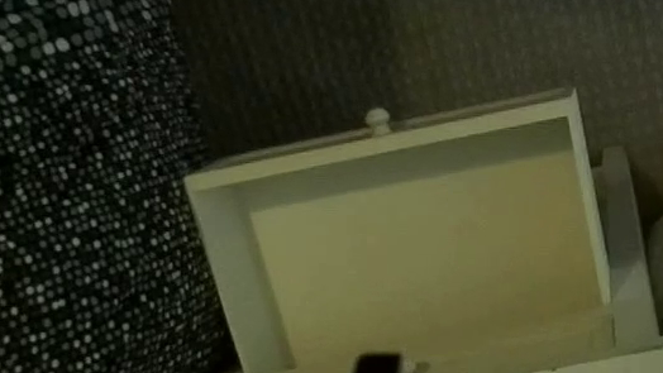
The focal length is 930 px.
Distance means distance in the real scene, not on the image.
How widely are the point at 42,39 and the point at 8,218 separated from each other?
12.0cm

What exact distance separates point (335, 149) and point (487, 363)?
7.53 inches

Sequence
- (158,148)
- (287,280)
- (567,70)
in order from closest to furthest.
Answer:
(158,148) → (287,280) → (567,70)

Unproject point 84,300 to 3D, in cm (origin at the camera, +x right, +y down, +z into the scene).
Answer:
(-16.4, 7.9, 65.5)

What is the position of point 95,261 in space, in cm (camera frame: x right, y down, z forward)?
(-15.7, 5.2, 66.0)

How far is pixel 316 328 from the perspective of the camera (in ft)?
2.54

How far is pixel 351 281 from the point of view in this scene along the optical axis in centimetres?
75.8

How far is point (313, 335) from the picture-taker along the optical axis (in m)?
0.78

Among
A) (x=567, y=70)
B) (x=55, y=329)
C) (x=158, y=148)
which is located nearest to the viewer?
(x=55, y=329)

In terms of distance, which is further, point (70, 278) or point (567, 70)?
point (567, 70)

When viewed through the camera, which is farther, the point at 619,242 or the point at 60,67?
the point at 619,242

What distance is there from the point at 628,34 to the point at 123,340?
28.44 inches

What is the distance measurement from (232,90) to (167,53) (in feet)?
1.70

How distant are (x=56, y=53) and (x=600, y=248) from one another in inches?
15.49

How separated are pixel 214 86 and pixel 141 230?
59.7 centimetres

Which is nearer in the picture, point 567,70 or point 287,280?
point 287,280

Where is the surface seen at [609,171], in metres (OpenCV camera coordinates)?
(0.315, -0.019, 1.032)

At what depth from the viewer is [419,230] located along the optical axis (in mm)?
733

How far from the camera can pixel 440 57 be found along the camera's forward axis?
3.836 ft

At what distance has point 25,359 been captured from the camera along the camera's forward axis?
63.6 cm

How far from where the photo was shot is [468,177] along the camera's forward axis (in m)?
0.71

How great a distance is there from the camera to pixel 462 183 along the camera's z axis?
71.4cm

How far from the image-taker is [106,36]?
693mm
